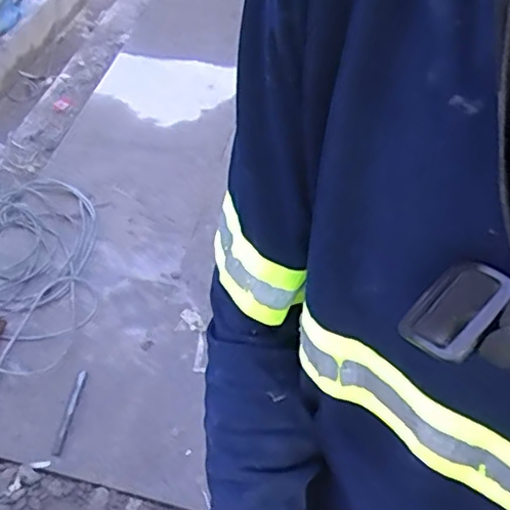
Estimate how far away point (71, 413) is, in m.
1.46
